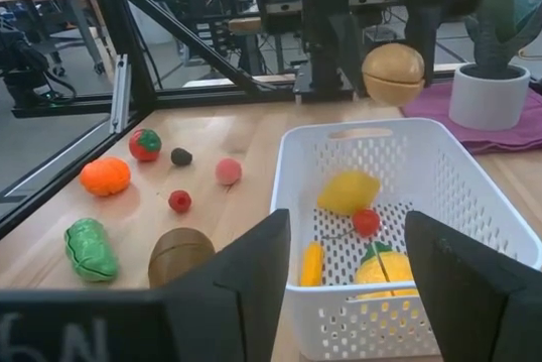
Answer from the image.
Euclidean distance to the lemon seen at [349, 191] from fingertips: 20.7 centimeters.
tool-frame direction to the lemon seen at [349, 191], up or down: Down.
